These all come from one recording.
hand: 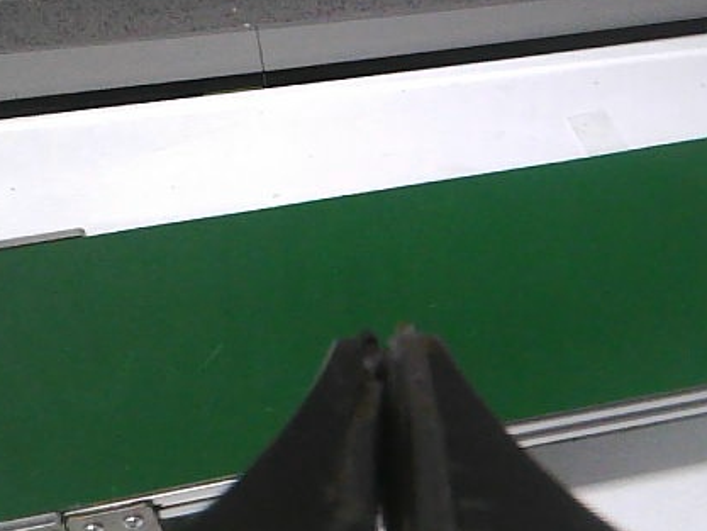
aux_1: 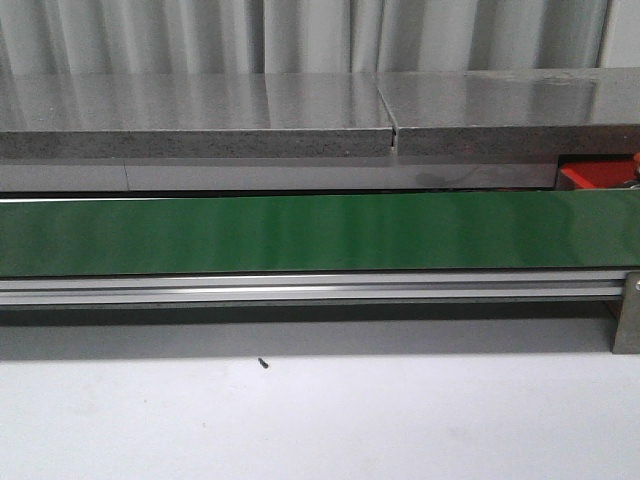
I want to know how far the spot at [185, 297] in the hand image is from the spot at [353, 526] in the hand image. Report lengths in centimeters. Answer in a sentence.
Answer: The spot at [353, 526] in the hand image lies at a distance from the spot at [185, 297] in the hand image of about 34.3 cm.
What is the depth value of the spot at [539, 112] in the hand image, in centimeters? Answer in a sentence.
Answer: From the look of it, the spot at [539, 112] in the hand image is 58.4 cm from the camera.
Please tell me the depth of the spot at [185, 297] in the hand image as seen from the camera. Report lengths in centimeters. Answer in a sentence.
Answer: The distance between the lens and the spot at [185, 297] in the hand image is 40.7 cm.
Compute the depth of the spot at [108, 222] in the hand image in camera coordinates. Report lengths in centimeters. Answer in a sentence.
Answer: Measured from the camera, the spot at [108, 222] in the hand image is 53.5 cm away.
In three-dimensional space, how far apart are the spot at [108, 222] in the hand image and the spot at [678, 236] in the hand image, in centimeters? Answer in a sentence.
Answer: The spot at [108, 222] in the hand image and the spot at [678, 236] in the hand image sit about 34.1 cm from each other.
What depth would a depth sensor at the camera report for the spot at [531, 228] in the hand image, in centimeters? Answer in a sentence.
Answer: The depth of the spot at [531, 228] in the hand image is 42.2 cm.
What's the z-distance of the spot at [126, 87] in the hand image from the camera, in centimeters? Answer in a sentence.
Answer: Along the camera's viewing axis, the spot at [126, 87] in the hand image is 61.3 cm out.
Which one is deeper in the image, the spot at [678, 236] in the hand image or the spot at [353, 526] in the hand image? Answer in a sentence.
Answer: Of the spot at [353, 526] in the hand image and the spot at [678, 236] in the hand image, the one farther from the camera is the spot at [678, 236] in the hand image.
